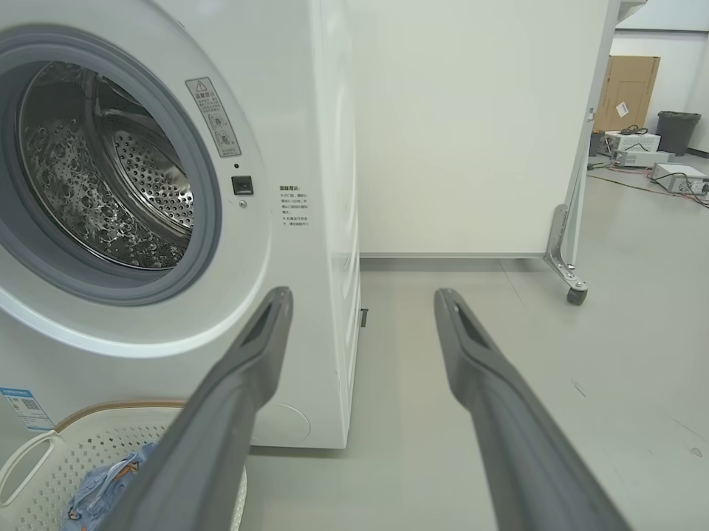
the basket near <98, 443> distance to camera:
0.538 meters
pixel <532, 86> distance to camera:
0.877 meters
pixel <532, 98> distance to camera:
0.890 meters
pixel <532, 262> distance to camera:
1.192 meters
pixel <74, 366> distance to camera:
0.517 meters
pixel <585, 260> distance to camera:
1.194 meters
